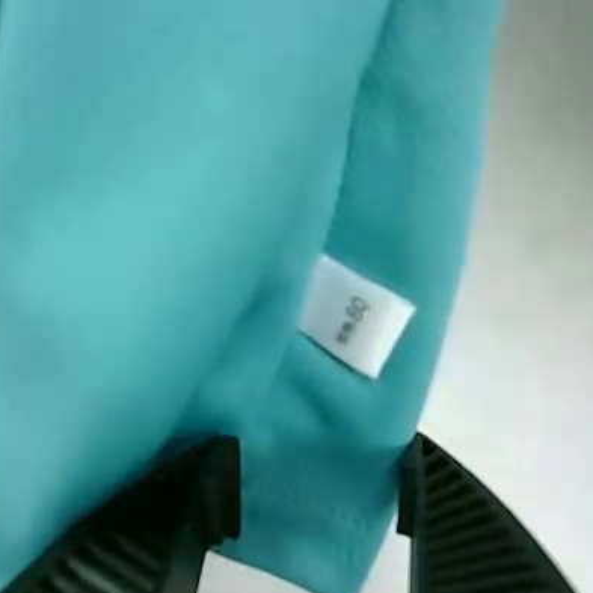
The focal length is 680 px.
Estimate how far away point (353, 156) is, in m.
0.122
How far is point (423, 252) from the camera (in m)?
0.127
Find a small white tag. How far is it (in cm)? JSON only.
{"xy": [353, 317], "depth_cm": 13.2}
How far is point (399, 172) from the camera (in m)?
0.122
